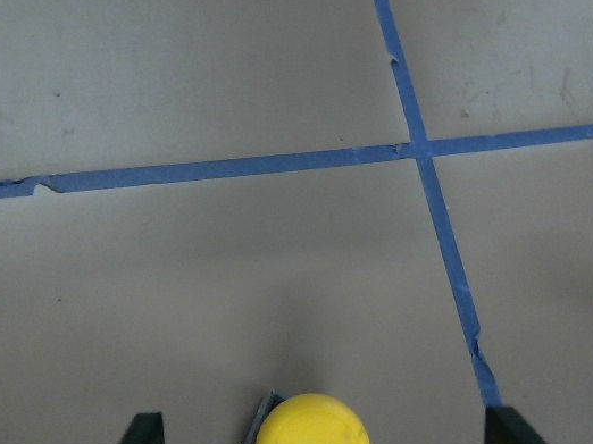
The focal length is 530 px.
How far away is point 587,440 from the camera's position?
0.261m

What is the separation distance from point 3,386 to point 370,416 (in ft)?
0.540

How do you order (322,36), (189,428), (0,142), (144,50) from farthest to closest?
(322,36) → (144,50) → (0,142) → (189,428)

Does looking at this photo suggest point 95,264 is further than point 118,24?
No

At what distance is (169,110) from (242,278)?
0.324 feet

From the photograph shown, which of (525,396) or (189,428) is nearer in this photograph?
(189,428)

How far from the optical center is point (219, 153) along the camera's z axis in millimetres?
276

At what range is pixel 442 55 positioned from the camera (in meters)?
0.323

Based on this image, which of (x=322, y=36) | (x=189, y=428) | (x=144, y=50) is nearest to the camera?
(x=189, y=428)

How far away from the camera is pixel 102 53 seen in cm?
28.3

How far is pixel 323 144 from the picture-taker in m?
0.288

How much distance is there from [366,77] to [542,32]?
12.9 centimetres

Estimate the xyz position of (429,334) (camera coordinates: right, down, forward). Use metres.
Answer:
(0.067, 0.057, 0.264)

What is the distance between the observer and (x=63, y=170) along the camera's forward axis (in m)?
0.258

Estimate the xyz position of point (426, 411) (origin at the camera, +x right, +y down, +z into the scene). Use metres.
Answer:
(0.062, 0.091, 0.252)

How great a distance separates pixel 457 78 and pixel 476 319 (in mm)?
145

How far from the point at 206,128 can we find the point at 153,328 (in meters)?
0.107

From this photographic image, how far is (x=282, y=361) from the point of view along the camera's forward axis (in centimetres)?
24.7

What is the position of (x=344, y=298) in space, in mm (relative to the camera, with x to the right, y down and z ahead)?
(24, 38, 263)

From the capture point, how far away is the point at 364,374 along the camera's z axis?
25.2cm

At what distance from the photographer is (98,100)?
27.4 centimetres

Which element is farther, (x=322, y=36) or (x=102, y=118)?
(x=322, y=36)

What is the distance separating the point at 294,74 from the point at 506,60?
0.136 m
